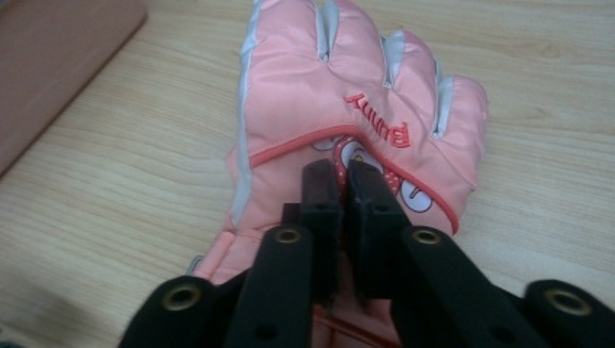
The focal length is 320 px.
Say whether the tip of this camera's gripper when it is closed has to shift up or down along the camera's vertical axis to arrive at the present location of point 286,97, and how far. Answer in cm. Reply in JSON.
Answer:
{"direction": "up", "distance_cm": 3.3}

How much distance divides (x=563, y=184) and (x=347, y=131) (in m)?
0.14

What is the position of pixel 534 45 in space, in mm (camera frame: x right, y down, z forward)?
(164, -92, 226)

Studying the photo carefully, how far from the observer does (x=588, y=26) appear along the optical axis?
22.9 centimetres

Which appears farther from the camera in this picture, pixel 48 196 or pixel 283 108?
pixel 48 196

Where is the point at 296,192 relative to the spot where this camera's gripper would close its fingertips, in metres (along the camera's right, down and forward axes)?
(-0.013, 0.000, 0.005)

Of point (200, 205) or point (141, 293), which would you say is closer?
point (141, 293)

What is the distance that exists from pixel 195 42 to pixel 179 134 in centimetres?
9.5

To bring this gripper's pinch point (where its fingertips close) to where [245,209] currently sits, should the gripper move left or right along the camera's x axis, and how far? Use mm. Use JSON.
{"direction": "left", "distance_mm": 33}

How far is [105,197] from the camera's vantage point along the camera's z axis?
0.644 ft

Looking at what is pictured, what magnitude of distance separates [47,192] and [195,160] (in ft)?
0.32

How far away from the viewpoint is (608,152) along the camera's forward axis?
179 millimetres

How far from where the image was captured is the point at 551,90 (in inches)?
8.05

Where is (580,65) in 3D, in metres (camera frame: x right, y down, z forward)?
(0.186, -0.073, 0.213)

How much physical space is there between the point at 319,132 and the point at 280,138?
0.048ft

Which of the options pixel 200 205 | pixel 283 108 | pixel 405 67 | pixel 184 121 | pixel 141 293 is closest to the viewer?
pixel 283 108

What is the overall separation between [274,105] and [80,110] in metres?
0.20

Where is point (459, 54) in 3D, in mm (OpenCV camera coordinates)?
(111, -87, 228)

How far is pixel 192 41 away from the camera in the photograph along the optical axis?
0.865ft

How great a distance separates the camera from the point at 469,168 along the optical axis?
0.12m

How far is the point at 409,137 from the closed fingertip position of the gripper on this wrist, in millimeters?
38

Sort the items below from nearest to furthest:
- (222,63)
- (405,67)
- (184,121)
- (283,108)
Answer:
1. (283,108)
2. (405,67)
3. (184,121)
4. (222,63)

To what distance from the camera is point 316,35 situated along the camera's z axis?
5.32 inches

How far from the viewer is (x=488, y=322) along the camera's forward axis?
0.05 meters

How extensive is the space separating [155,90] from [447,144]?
211 millimetres

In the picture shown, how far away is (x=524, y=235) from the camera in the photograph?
0.530ft

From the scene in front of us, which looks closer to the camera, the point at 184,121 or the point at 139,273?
the point at 139,273
